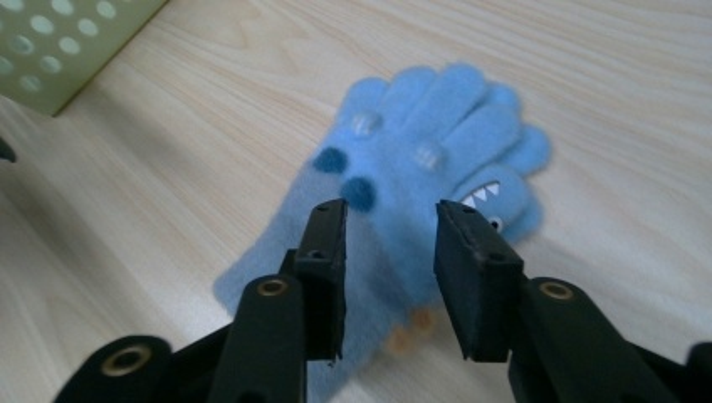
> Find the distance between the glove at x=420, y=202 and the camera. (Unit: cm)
13cm
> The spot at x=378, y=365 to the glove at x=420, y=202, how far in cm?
6cm
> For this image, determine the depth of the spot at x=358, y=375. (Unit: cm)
14cm
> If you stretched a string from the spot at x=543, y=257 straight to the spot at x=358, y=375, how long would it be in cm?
8cm
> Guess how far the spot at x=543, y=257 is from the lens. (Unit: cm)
13cm
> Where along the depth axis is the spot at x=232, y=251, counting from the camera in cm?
17cm
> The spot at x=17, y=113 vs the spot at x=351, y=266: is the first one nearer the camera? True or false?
false
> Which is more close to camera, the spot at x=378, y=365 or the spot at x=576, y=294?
the spot at x=576, y=294
